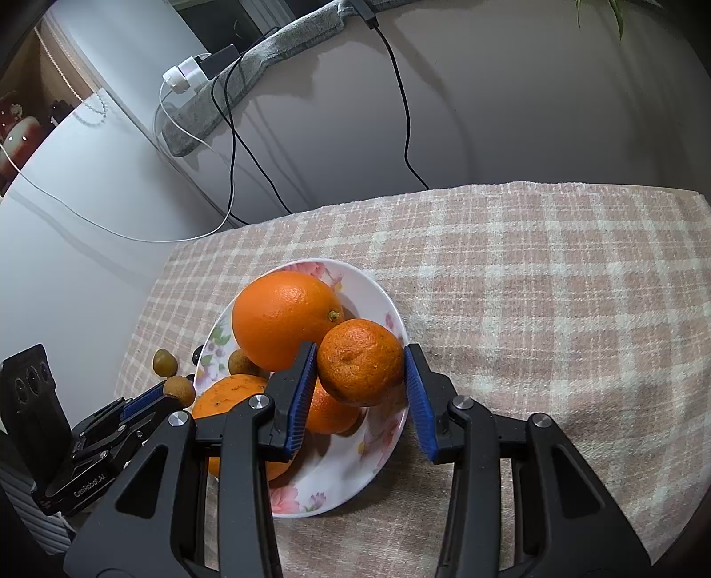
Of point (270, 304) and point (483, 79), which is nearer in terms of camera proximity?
point (270, 304)

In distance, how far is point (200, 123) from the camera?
356 mm

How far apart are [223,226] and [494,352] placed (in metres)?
0.63

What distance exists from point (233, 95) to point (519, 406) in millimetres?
474

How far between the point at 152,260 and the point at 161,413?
0.43m

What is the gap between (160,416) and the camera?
13.0 centimetres

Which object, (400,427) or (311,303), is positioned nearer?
(400,427)

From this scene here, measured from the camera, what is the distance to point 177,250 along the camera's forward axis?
0.44m

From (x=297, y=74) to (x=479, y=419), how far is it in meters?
0.39

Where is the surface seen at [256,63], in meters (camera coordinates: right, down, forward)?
(-0.131, -0.281, 0.254)

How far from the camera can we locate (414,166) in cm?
37.7

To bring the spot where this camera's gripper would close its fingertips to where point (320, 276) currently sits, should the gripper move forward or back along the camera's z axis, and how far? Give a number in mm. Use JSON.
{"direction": "forward", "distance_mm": 65}

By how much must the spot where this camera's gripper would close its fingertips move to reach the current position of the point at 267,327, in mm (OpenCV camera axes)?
(-50, -11, 14)

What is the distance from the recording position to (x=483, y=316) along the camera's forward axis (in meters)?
0.16

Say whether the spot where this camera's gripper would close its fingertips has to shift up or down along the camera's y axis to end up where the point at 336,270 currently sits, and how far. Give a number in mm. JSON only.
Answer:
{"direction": "up", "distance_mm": 44}

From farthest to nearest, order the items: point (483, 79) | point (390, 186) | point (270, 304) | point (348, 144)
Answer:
point (390, 186) → point (348, 144) → point (483, 79) → point (270, 304)

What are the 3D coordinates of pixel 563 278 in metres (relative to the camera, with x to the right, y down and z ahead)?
(0.134, -0.002, 0.141)

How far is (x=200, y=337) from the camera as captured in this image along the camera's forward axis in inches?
10.69

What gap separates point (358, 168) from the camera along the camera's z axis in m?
0.41

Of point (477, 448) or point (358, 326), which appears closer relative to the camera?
point (477, 448)

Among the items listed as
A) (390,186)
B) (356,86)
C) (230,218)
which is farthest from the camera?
(230,218)

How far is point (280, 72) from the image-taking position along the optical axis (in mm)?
276

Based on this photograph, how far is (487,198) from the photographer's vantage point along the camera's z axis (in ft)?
0.66

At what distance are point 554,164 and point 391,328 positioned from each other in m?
0.35

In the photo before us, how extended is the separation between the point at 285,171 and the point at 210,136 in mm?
158

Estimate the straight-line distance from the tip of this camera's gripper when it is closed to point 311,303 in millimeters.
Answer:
39

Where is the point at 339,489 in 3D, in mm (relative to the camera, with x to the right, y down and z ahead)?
(-9, 105, 108)
